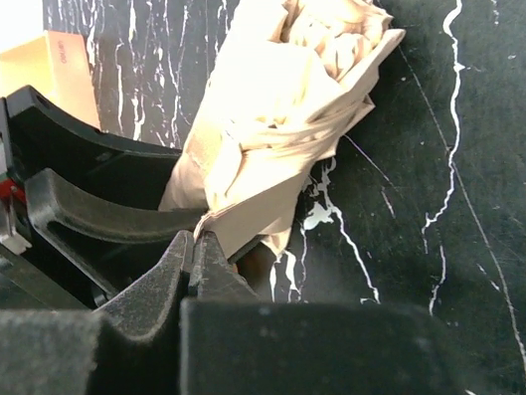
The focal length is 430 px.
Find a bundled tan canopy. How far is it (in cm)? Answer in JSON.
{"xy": [311, 40], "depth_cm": 14.0}
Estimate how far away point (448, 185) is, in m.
0.149
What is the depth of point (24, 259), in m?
0.148
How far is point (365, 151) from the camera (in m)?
0.177
